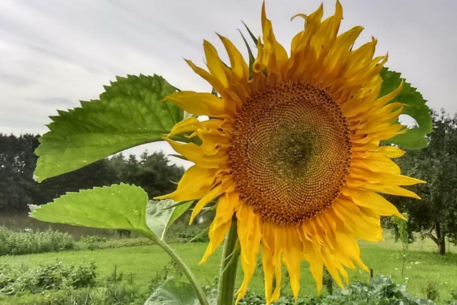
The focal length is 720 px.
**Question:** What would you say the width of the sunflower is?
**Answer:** Somewhere near 0.298 m.

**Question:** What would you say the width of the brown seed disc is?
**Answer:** It measures about 0.129 m.

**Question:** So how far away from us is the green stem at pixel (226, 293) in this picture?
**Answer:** It's about 0.774 m away.

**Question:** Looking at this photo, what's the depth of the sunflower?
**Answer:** Somewhere near 0.776 m.

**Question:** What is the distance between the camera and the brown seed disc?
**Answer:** It's 0.775 m away.

